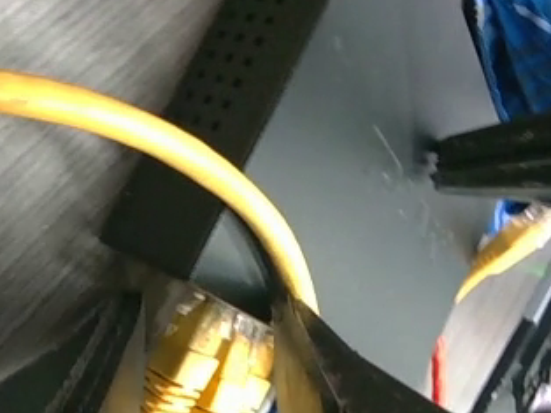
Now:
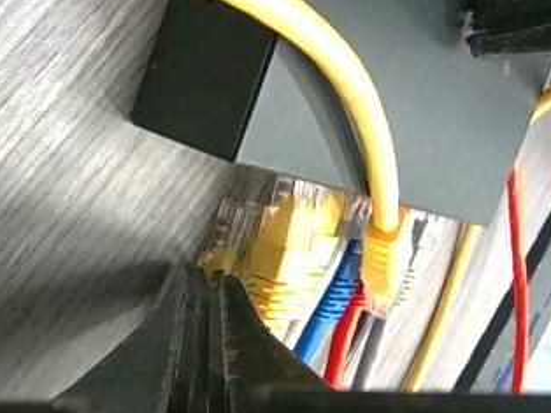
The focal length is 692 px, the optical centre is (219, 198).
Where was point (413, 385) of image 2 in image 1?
out of view
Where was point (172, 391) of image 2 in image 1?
on the gripper
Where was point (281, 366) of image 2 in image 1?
on the gripper
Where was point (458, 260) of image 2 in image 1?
out of view
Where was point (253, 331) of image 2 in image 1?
on the gripper
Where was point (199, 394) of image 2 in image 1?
on the gripper
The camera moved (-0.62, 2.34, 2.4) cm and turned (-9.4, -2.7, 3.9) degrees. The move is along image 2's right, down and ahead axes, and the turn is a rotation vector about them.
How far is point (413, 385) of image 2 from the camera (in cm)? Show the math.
Match in image 1: out of view, so can't triangulate
Depth by eye ≈ 31.6 cm
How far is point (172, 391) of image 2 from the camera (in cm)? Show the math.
Match in image 1: it moves with the camera, so can't triangulate
Depth by eye ≈ 8.2 cm
